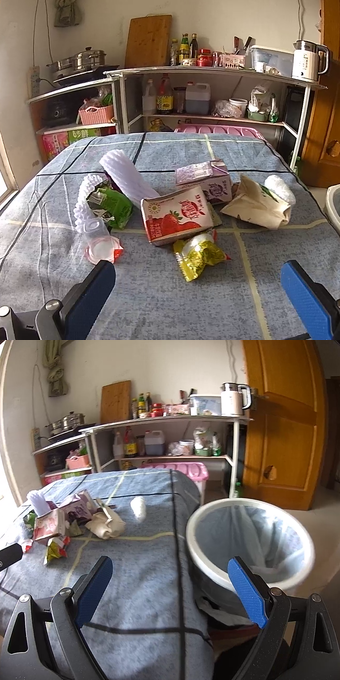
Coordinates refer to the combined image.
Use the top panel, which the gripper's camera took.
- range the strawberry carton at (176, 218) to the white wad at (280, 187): 183 mm.
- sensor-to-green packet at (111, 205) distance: 254 mm.
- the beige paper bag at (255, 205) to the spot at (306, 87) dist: 969 mm.
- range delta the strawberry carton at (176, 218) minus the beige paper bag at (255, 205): -36 mm.
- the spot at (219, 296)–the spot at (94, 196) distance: 196 mm.
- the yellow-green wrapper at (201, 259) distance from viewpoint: 182 mm.
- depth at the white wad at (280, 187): 284 mm.
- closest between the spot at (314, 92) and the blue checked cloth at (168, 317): The blue checked cloth at (168, 317).
